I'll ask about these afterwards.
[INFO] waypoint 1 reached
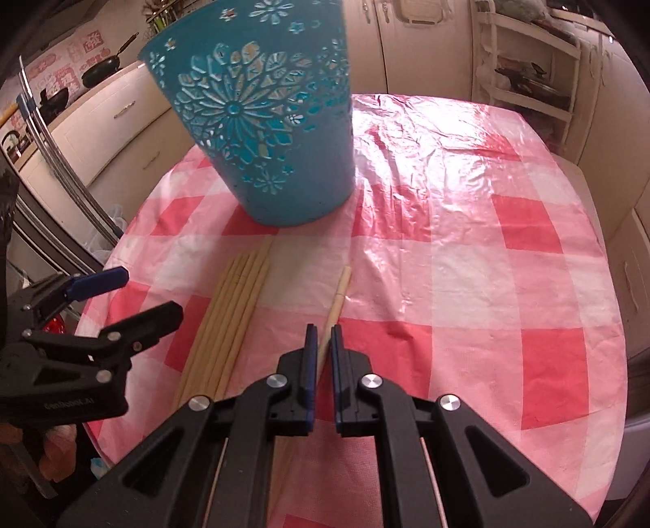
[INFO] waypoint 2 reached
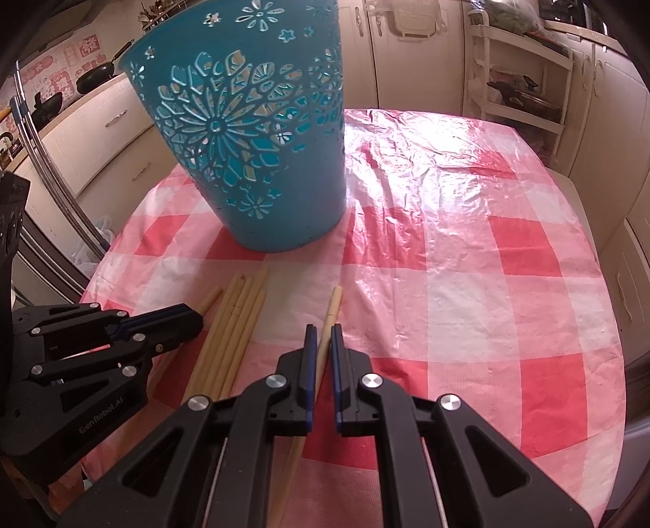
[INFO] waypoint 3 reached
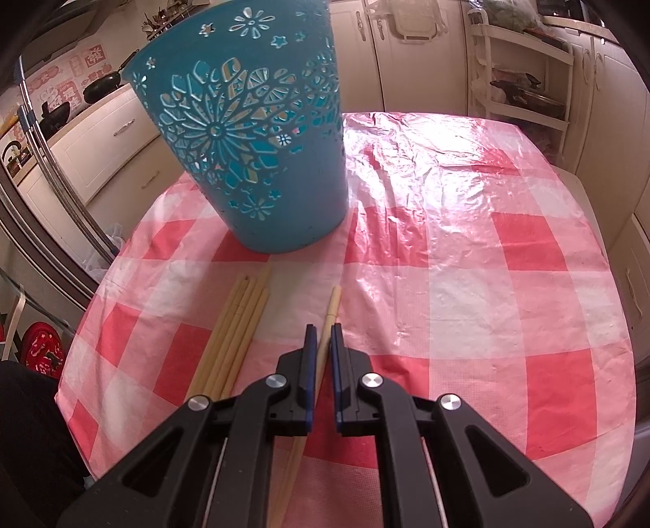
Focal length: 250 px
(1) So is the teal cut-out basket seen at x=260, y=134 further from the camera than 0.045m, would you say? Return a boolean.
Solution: True
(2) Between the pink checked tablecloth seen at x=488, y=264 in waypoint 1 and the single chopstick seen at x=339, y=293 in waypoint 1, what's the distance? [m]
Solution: 0.096m.
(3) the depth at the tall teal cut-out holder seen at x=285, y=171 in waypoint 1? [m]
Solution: 0.141m.
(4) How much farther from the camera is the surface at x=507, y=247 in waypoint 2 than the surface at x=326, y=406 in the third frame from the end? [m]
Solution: 0.031m.
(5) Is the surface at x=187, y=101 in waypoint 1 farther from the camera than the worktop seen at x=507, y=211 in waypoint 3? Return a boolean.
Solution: False
